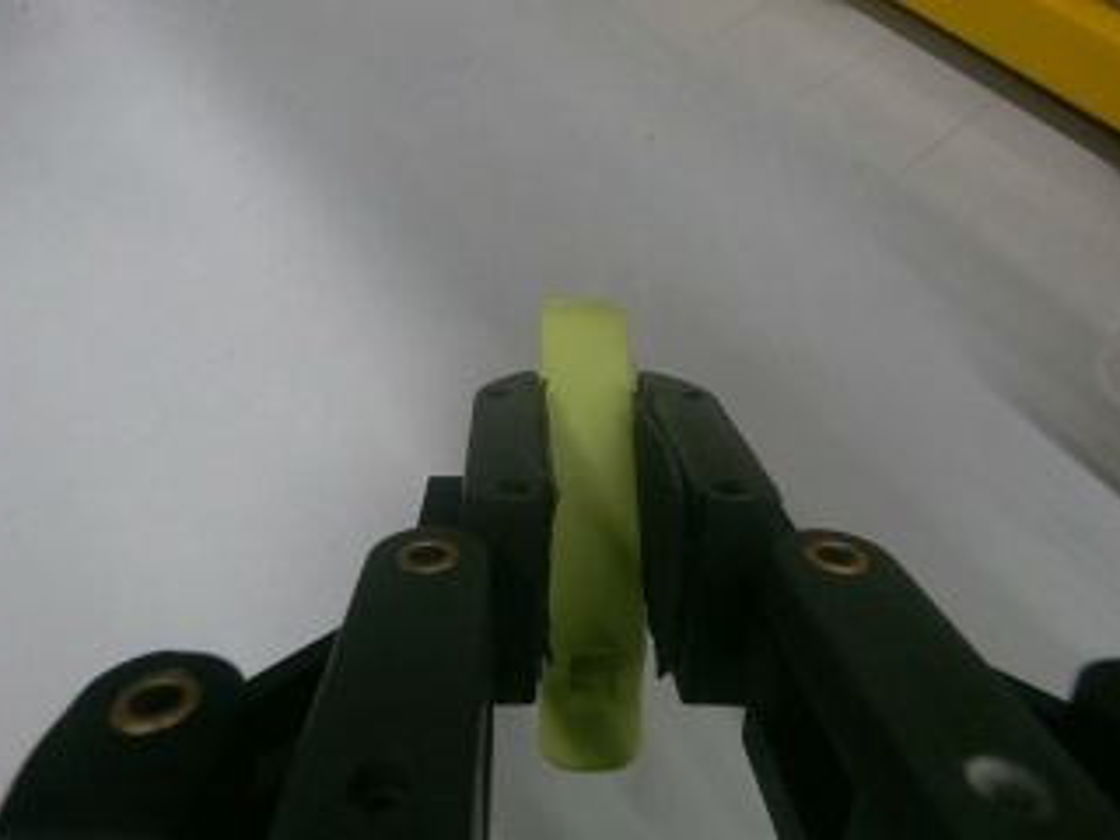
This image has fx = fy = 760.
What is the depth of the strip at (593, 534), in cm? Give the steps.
Physical size ≈ 5.9 cm
Edge pixels: (593, 302), (593, 771)
Size in the image = 771 - 302 = 469 px
Distance from the camera = focal length * physical size / size in the image = 760 * 5.9 / 469 = 9.6 cm
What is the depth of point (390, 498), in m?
0.13
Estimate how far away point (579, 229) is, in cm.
16.3
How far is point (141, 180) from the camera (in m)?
0.17
